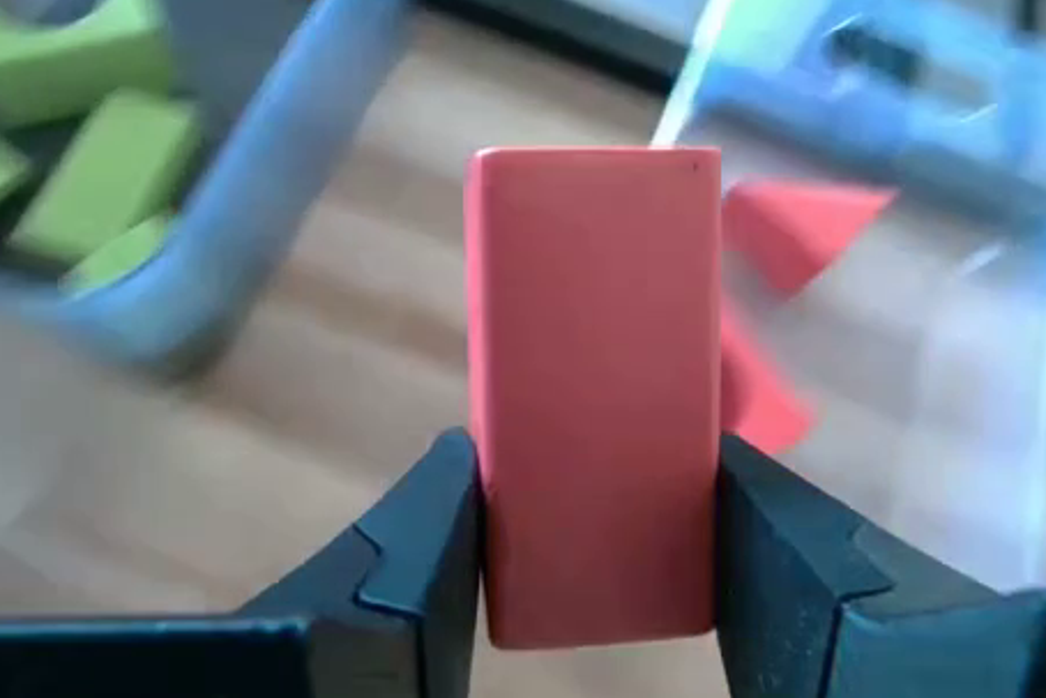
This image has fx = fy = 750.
### Supposing the image were spun a quarter turn twice, would the light green block at (x=114, y=183) lie to the left or right of the red block at (x=588, y=219)?
Right

### If the red block at (x=588, y=219) had been mistakenly moved to exactly where the light green block at (x=114, y=183) is, which way would it need to go back in the image, left or right?
Right

